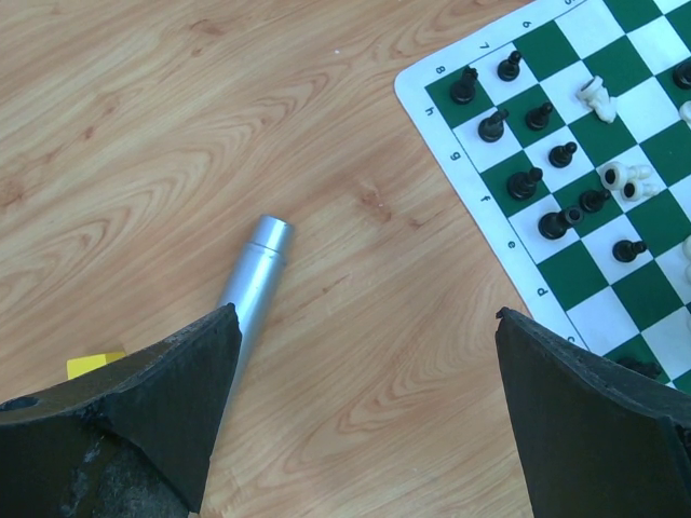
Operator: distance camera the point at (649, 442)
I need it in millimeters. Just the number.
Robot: 67
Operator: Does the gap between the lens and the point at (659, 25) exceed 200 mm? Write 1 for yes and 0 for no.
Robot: 1
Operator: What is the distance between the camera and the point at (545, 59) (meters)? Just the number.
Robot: 0.331
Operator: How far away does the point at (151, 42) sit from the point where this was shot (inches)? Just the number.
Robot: 13.8
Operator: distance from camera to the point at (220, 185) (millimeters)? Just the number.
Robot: 331
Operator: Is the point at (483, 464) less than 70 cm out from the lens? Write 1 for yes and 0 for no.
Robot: 1
